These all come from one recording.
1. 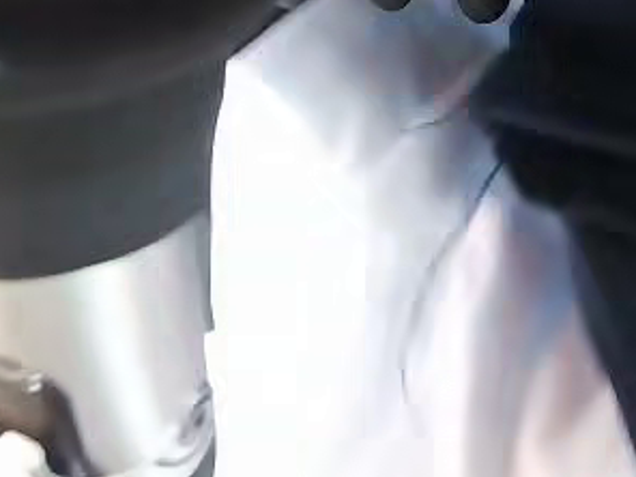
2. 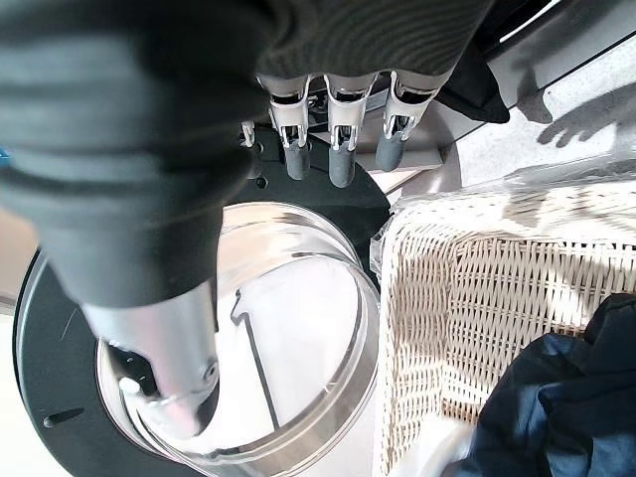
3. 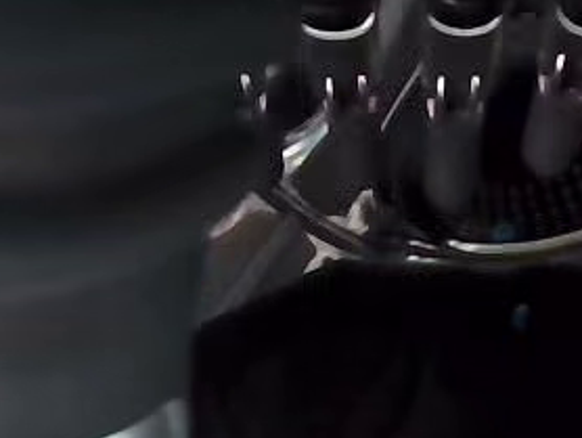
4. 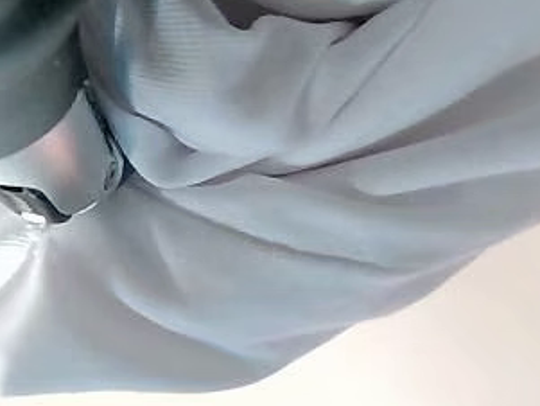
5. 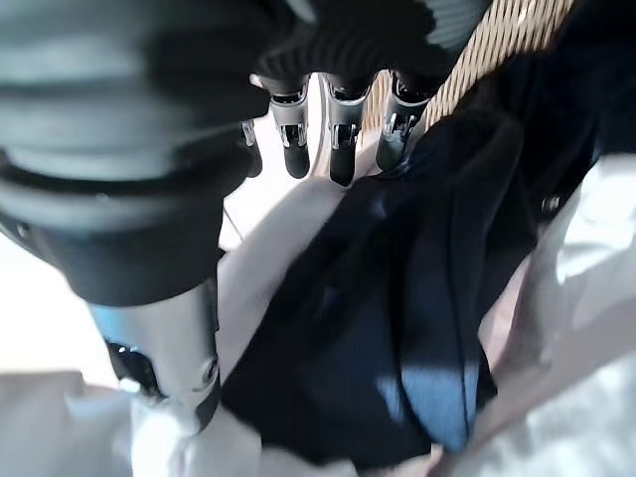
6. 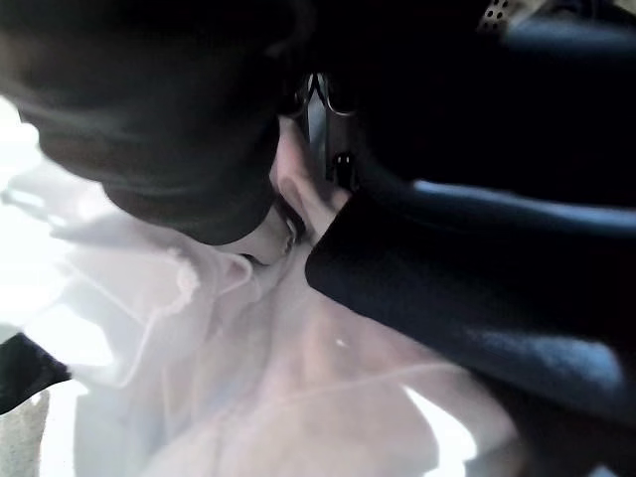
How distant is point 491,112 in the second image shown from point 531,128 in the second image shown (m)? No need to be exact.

0.19

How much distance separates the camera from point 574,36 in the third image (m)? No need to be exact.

0.13

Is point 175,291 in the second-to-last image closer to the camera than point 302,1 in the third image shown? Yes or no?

yes

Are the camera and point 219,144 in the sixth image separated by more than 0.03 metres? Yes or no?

yes

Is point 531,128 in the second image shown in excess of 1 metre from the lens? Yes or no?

no

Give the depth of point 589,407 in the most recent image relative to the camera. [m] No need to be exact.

0.07

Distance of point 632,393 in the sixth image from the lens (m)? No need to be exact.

0.07

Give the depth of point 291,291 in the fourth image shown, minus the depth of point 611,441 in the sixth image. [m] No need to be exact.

0.04

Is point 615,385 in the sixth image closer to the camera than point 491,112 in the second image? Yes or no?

yes

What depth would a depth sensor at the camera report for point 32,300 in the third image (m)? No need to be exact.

0.06

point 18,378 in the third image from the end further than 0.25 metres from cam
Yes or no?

no

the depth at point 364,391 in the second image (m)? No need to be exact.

0.41

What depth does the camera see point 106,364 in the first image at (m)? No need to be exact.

0.08

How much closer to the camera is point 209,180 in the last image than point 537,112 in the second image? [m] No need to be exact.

0.38

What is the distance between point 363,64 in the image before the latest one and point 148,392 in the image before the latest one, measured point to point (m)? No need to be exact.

0.10

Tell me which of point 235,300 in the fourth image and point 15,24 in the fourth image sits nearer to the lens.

point 15,24 in the fourth image

